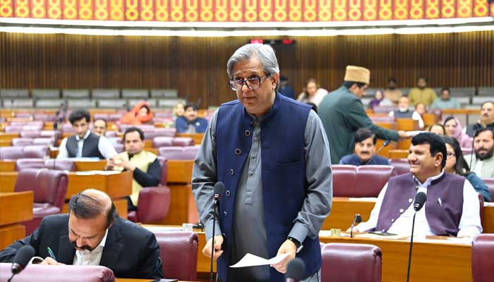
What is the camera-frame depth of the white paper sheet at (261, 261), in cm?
268.4
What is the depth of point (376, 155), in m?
7.137
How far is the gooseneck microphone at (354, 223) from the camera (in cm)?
423.8
